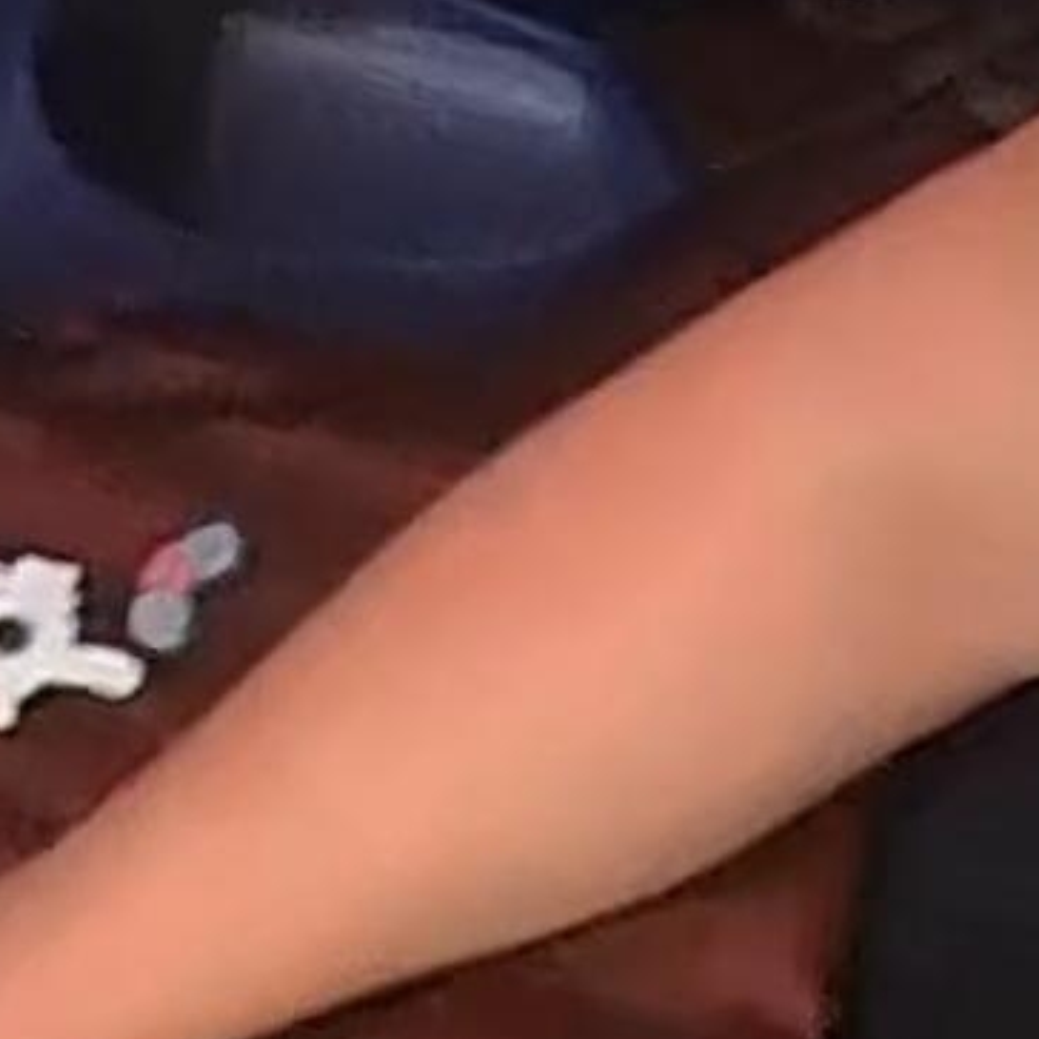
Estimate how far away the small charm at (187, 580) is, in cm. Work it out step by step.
Opposite edges: (224, 520), (137, 647)
Real size ~ 3.9 cm
Size in pixels = sqrt((224 - 137)**2 + (647 - 520)**2) = 154 px
Focal length ~ 2250 px
Distance = focal length * real size / size in pixels = 2250 * 3.9 / 154 = 57.0 cm
